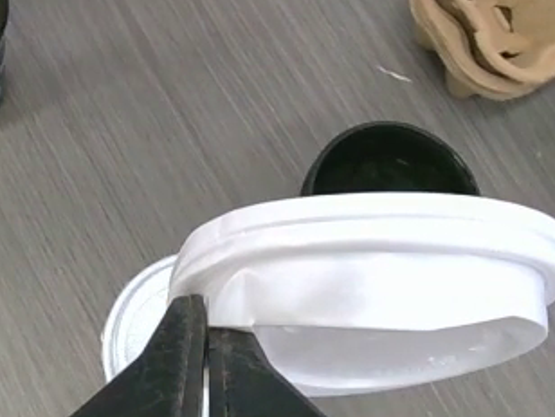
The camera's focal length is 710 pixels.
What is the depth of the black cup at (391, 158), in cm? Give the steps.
Physical size ≈ 7.1 cm
Edge pixels: (317, 159), (460, 158)
Apparent size = sqrt((460 - 317)^2 + (159 - 158)^2) = 143 px
Distance from the camera = focal length * physical size / apparent size = 710 * 7.1 / 143 = 35.3 cm
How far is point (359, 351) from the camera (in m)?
0.154
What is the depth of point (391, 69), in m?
0.477
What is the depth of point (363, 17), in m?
0.485
